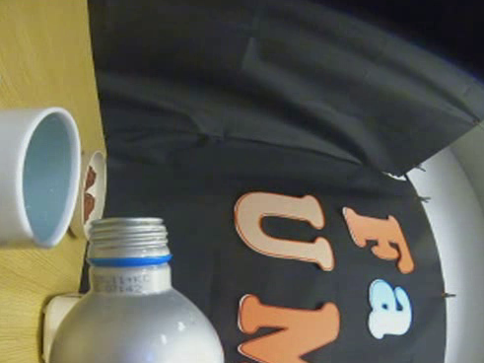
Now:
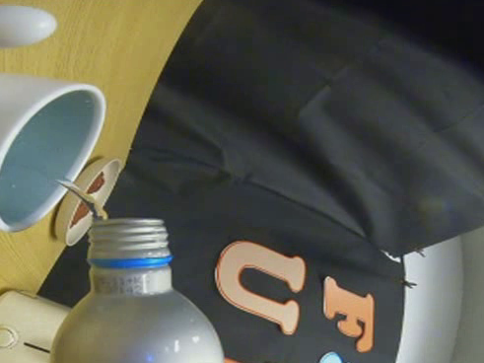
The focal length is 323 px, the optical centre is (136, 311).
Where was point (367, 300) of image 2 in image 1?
[390, 221]
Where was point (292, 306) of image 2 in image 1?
[322, 242]
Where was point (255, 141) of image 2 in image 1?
[223, 97]
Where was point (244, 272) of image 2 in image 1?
[264, 221]
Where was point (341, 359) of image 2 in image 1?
[389, 284]
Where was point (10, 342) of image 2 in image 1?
hidden
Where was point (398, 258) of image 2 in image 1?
[402, 177]
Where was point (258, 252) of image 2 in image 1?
[269, 199]
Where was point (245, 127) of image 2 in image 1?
[208, 87]
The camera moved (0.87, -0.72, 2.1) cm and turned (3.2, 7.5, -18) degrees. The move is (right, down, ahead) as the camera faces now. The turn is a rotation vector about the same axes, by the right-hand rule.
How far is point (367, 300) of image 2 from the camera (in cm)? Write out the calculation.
Match in image 1: (390, 221)
Lens distortion: too large to triangulate
Depth ≈ 88.2 cm
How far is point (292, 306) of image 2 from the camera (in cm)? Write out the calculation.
Match in image 1: (322, 242)
Lens distortion: too large to triangulate
Depth ≈ 83.8 cm
